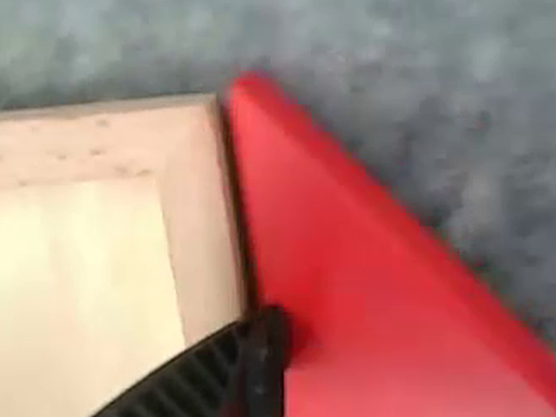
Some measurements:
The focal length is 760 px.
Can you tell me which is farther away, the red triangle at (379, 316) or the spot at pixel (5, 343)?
The spot at pixel (5, 343) is further.
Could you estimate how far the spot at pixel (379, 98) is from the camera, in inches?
I'd say 4.5in.
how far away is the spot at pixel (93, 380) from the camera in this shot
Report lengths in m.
Roughly 0.137m.
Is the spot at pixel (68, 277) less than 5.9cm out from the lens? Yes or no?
no
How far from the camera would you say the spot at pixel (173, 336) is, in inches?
It's 5.2in away.
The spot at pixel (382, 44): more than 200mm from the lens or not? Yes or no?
no
